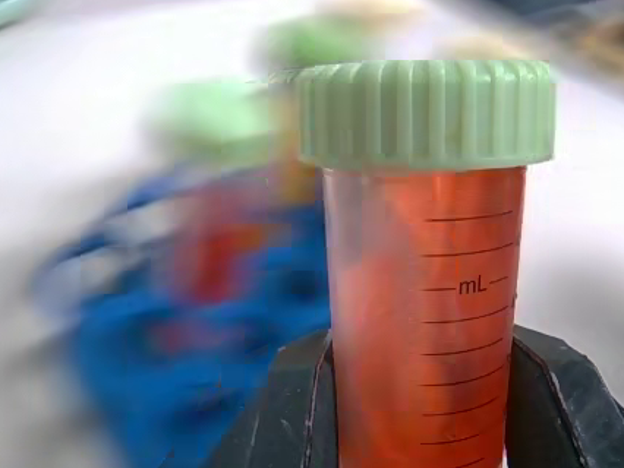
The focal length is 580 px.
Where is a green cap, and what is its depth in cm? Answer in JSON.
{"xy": [415, 114], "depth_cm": 6.5}
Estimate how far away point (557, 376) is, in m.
0.07
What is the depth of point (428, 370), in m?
0.08
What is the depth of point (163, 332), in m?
0.20
